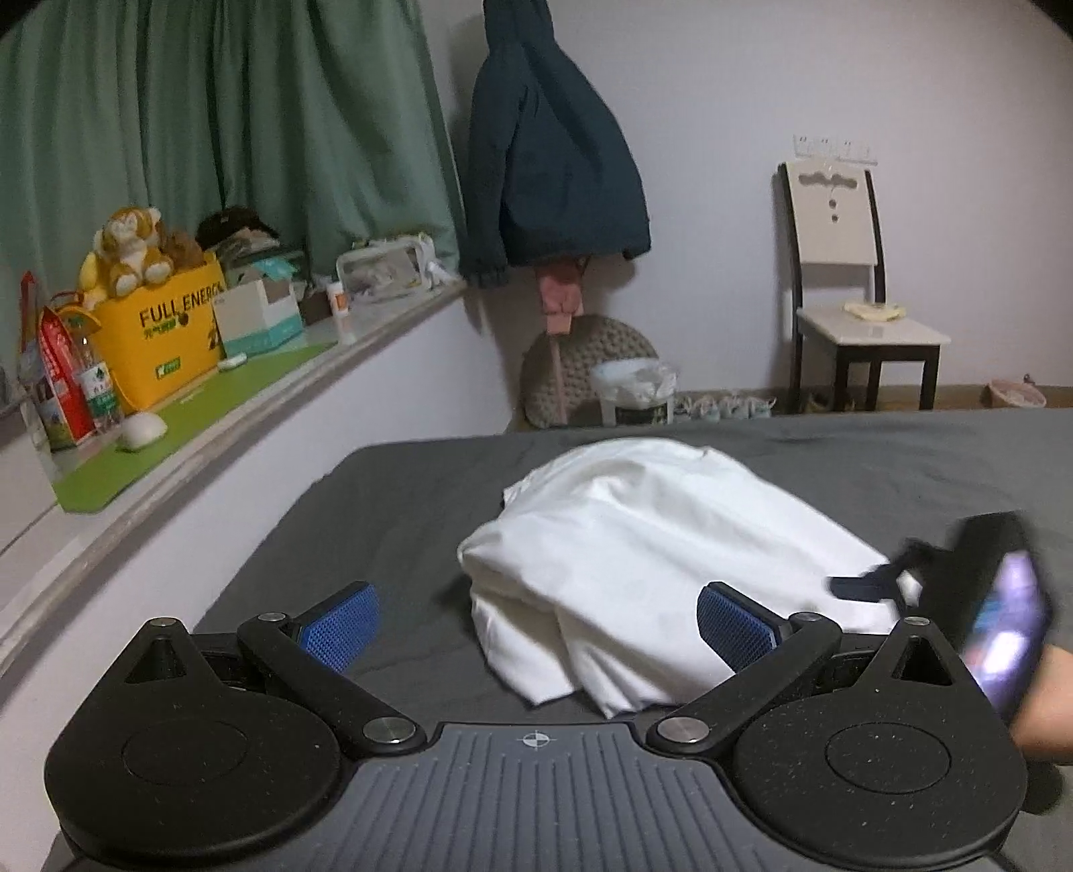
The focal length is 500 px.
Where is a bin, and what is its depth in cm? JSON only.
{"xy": [634, 390], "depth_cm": 138.4}
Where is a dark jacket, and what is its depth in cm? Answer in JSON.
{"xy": [550, 155], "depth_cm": 110.0}
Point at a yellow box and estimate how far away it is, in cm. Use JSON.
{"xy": [161, 329], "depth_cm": 71.0}
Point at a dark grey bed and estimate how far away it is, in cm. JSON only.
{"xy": [376, 510], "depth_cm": 58.4}
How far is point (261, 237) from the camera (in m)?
1.083
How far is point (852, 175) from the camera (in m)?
1.230
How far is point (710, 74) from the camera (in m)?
1.190
